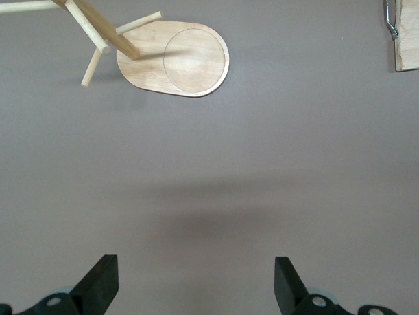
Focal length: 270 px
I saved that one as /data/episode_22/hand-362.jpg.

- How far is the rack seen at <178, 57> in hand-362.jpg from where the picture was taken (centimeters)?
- about 51.6 centimeters
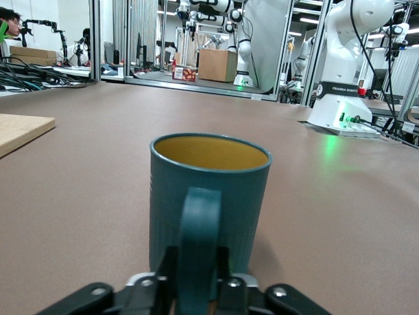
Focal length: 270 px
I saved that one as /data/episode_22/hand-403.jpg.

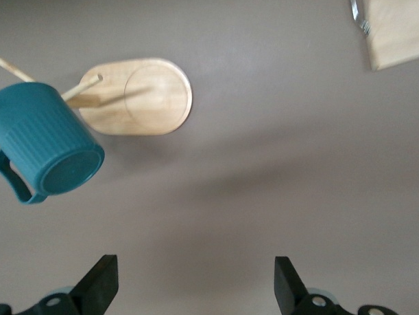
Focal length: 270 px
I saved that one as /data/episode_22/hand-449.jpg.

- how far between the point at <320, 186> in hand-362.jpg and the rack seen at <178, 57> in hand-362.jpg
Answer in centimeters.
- about 38.5 centimeters
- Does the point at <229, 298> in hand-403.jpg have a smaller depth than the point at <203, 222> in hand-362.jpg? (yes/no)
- yes
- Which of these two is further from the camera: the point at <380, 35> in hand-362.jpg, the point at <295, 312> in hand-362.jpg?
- the point at <380, 35> in hand-362.jpg
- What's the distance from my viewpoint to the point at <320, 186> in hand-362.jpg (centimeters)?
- about 54.4 centimeters
